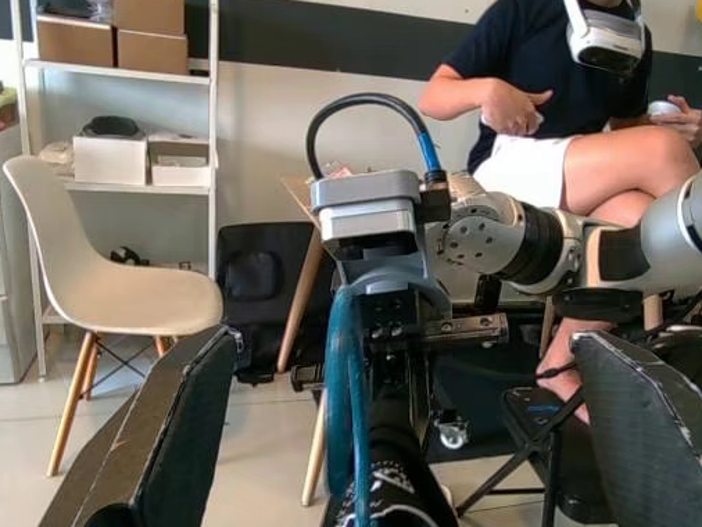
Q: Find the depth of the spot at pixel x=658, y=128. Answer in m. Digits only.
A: 0.94
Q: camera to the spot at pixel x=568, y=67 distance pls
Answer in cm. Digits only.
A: 108
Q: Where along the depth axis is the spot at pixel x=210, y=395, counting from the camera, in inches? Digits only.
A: 4
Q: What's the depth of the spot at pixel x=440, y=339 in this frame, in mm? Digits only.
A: 336
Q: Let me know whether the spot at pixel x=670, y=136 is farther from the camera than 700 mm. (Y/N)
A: Y
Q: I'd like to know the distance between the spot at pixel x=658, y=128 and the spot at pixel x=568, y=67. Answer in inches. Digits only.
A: 9
